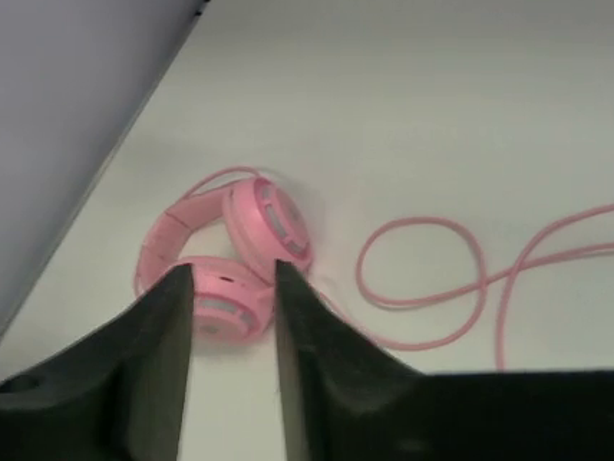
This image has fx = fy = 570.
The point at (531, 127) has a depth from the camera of 515 millimeters.
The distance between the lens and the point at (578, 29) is 537 millimeters.
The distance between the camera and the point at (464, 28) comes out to 605 millimeters.
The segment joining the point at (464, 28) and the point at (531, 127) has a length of 156 millimeters.
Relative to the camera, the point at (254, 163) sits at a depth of 659 millimeters.
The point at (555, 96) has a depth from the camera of 517 millimeters.
